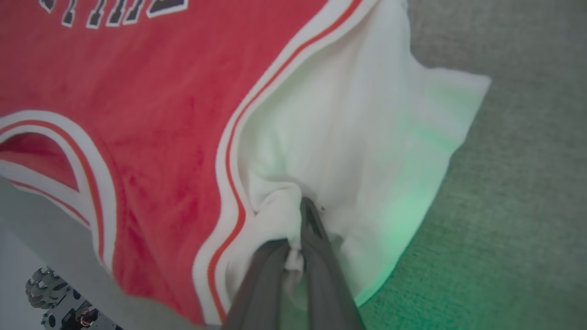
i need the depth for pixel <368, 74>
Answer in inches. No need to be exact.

4

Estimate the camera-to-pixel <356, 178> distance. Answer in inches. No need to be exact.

4

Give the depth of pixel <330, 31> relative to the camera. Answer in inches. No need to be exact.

4

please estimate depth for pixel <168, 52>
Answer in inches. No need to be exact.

5

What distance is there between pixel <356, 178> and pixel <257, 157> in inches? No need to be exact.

2

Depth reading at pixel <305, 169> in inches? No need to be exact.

4

